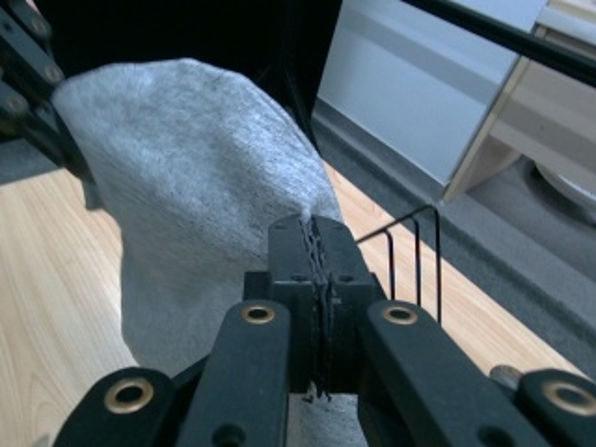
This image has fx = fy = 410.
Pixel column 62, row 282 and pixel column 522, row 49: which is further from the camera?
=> pixel column 522, row 49
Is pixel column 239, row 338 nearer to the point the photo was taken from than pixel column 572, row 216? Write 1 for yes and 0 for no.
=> 1
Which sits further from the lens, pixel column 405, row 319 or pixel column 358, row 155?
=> pixel column 358, row 155
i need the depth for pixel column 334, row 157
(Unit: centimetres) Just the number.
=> 171.6
